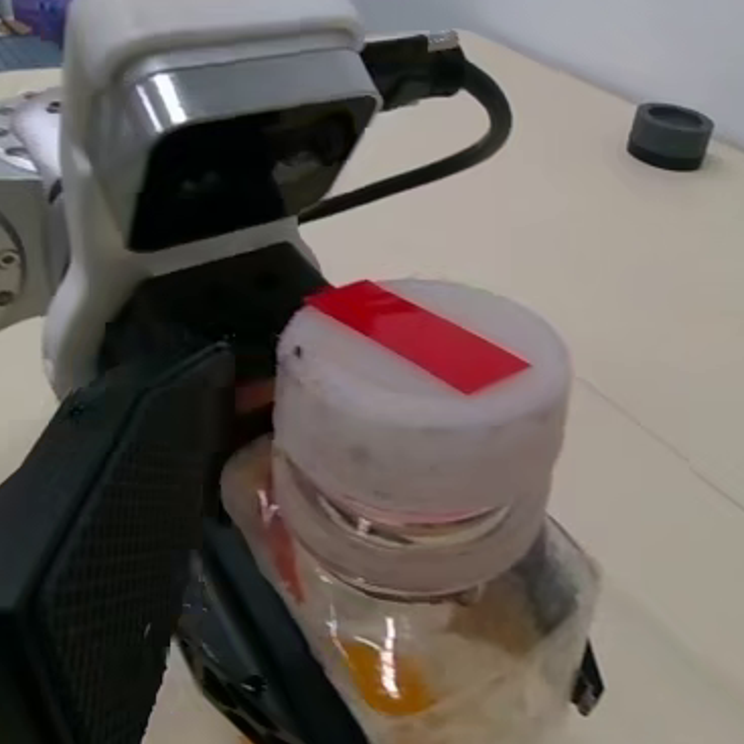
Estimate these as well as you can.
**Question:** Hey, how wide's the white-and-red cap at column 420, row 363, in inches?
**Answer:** 1.5

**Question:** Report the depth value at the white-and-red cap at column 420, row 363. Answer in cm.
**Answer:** 10.6

